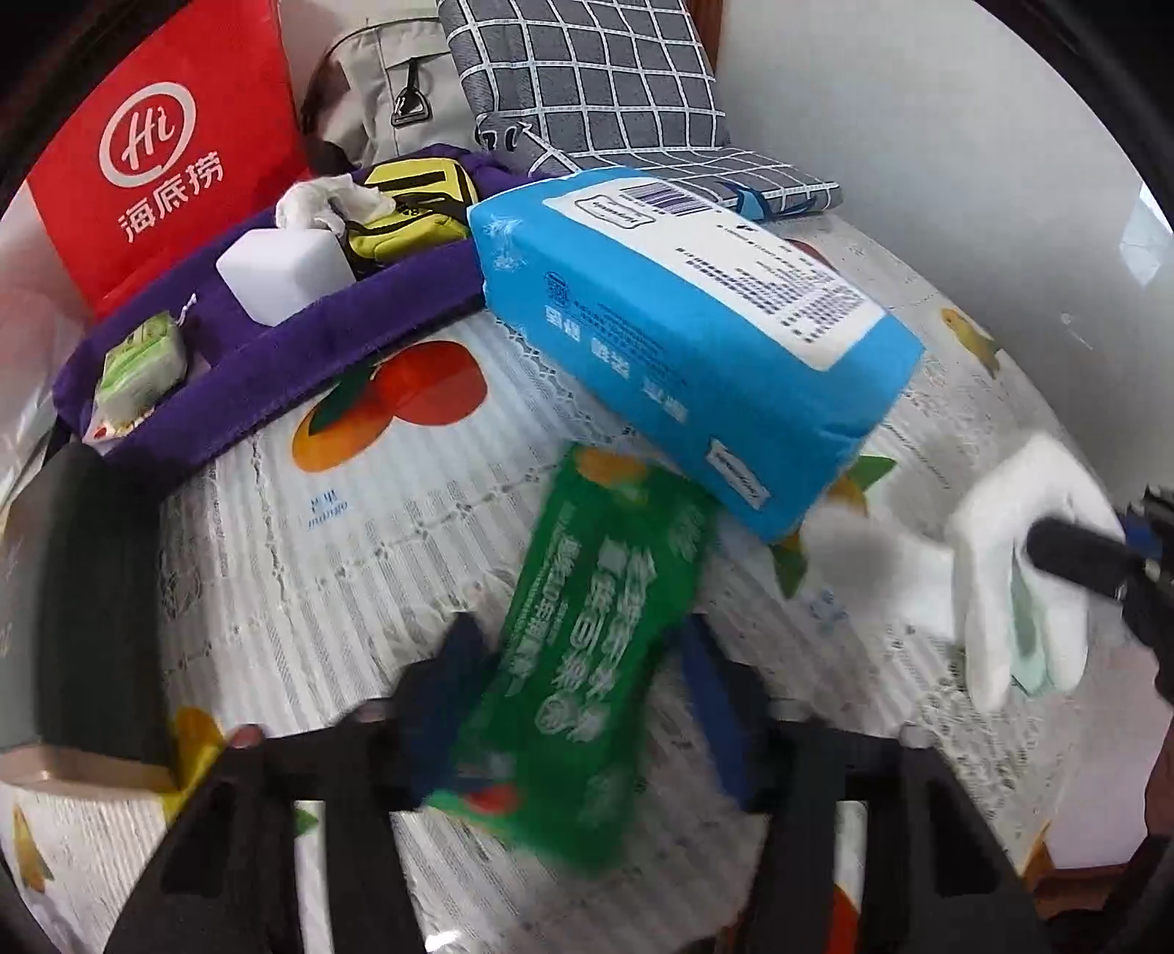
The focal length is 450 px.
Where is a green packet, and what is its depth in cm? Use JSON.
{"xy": [548, 750], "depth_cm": 10.6}
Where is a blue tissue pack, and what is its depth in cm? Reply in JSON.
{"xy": [731, 346], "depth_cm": 10.3}
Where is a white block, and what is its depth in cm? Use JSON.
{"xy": [275, 269], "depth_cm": 14.2}
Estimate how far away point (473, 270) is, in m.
0.171
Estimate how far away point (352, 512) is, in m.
0.142
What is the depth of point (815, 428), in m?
0.094
